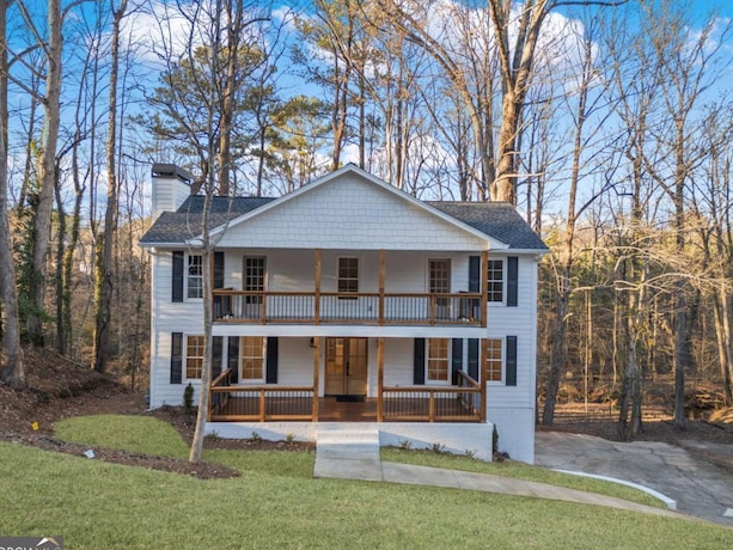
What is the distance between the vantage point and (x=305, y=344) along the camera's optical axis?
14.2m

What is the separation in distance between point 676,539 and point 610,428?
1577 cm

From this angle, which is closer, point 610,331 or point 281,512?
point 281,512

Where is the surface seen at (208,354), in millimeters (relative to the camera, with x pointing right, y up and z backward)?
(-2901, -1460, -8463)

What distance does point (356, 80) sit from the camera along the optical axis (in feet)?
75.7

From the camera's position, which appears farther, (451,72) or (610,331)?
(610,331)

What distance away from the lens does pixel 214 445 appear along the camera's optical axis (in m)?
10.8

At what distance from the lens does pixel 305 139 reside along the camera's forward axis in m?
24.2

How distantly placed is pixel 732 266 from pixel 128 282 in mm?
32793

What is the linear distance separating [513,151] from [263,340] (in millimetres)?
13104

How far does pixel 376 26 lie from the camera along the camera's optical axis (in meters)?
20.2

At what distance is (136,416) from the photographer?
469 inches

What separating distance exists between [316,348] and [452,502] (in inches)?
211

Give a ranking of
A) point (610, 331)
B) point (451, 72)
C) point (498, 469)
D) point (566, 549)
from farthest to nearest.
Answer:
point (610, 331) → point (451, 72) → point (498, 469) → point (566, 549)

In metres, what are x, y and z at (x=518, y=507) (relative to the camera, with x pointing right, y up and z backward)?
(2.53, -3.88, -7.75)

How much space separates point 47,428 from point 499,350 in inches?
473

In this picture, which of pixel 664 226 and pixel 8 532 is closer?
pixel 8 532

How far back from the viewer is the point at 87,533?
4.61 m

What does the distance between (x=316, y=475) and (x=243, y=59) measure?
16131mm

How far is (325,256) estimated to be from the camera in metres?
14.3

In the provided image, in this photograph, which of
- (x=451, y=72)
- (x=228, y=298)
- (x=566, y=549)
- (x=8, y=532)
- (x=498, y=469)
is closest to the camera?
(x=8, y=532)

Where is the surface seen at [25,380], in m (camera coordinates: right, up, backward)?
(-9.10, -2.82, -12.23)

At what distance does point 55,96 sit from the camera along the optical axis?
48.6 ft
